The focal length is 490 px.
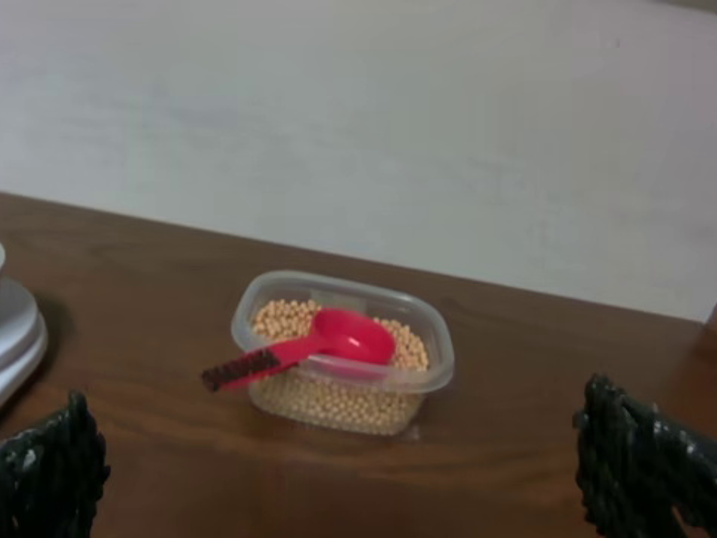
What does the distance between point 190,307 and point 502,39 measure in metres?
0.432

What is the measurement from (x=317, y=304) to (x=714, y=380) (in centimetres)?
45.7

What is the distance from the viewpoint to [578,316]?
625mm

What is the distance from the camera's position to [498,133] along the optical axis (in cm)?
57.3

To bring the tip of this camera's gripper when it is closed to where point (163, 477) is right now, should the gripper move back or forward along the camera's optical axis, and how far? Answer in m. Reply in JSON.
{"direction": "forward", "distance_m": 0.192}

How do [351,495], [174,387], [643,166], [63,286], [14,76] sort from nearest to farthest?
[351,495], [174,387], [63,286], [14,76], [643,166]

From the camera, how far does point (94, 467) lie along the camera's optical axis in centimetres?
9.2

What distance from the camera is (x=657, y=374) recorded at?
537 millimetres

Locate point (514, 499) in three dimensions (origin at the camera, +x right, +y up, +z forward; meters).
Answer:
(0.106, -0.157, 0.336)

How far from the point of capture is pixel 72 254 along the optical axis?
0.490 m

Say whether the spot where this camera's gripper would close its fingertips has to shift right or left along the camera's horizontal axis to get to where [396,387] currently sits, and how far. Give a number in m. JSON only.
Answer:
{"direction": "right", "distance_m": 0.030}

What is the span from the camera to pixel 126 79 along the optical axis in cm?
52.9

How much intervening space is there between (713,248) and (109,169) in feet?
2.522

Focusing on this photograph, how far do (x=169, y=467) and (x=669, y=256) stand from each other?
0.646 metres

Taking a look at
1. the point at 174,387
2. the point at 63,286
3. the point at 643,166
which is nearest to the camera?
the point at 174,387

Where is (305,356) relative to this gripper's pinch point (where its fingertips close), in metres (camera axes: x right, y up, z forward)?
(-0.027, -0.020, 0.207)

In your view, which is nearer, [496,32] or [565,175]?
[496,32]

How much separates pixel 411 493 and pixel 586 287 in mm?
454

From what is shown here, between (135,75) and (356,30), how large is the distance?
0.827 feet

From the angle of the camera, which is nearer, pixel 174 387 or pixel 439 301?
pixel 174 387

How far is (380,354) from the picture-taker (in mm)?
356

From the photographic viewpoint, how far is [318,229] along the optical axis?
2.023ft

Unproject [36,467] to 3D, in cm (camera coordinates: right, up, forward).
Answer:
(-5.2, -3.2, 7.5)

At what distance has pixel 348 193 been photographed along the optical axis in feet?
1.962

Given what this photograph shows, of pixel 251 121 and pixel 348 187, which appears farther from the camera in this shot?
pixel 348 187

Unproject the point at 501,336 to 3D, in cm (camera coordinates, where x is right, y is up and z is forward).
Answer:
(15.3, -7.3, 53.5)

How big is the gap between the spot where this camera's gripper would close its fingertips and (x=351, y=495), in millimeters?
240
